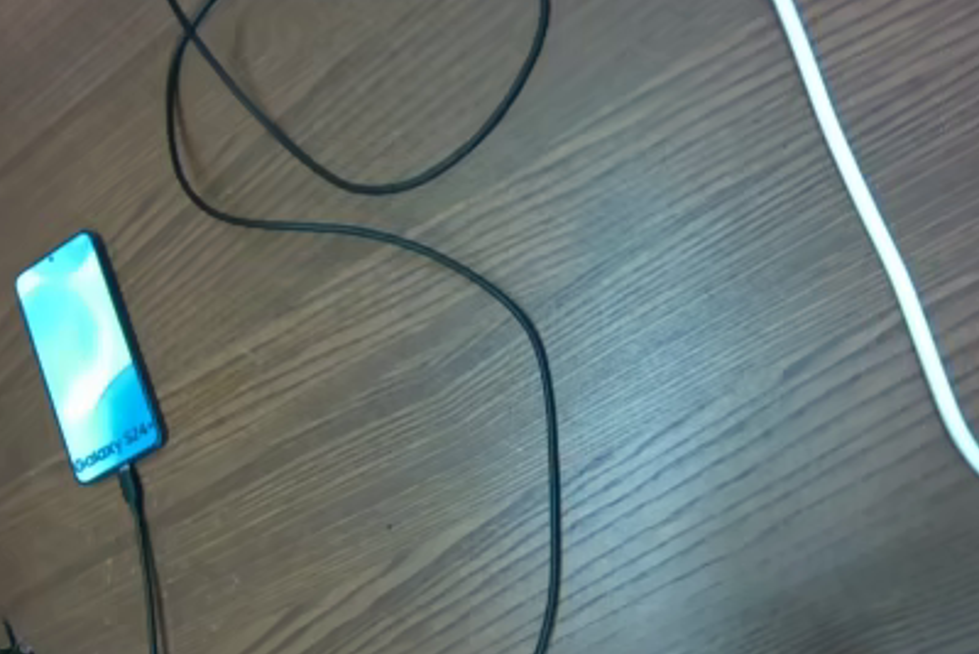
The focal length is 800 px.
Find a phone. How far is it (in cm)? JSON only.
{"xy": [69, 295], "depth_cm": 52.9}
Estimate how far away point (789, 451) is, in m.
0.386
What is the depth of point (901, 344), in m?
0.371
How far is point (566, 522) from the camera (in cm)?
42.1
